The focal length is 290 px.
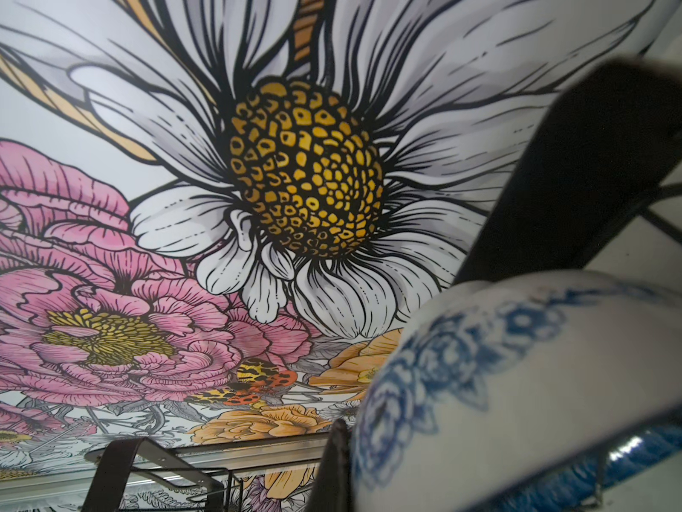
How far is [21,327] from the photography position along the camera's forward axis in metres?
0.230

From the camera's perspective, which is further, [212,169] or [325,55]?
[212,169]

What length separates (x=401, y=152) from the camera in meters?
0.146

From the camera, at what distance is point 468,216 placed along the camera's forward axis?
0.182 metres

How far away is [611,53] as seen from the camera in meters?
0.121

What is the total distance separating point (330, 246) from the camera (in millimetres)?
191

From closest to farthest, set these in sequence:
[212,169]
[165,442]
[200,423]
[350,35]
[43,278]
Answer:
[350,35] → [212,169] → [43,278] → [200,423] → [165,442]

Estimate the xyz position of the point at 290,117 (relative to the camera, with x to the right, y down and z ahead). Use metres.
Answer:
(-0.022, -0.056, 0.131)

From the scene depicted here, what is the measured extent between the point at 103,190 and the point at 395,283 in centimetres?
18.5

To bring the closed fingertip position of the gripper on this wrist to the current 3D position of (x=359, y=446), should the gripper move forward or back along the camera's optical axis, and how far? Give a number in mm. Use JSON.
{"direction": "back", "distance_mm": 25}

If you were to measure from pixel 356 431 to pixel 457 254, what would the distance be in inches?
6.50

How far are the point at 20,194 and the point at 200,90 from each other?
4.21 inches

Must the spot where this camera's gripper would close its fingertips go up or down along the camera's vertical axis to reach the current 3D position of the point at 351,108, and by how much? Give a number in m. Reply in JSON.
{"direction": "up", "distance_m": 0.116}

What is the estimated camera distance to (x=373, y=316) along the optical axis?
26.1 centimetres

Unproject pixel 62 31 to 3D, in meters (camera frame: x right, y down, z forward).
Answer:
(-0.093, -0.071, 0.107)

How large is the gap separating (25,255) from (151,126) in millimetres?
123

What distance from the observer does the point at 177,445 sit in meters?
0.531

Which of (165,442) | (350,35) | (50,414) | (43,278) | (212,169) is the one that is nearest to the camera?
(350,35)

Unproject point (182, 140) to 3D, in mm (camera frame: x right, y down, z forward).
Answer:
(-70, -48, 135)

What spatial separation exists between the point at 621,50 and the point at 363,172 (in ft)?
0.393

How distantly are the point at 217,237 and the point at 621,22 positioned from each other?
8.35 inches

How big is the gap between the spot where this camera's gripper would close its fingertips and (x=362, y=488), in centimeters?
3.3

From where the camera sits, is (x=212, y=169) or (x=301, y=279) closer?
(x=212, y=169)

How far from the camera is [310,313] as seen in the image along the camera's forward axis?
24.9cm

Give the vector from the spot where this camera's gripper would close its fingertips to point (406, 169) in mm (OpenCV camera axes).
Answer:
(31, -98, 62)

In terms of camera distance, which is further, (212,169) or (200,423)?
(200,423)

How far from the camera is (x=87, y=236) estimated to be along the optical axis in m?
0.171
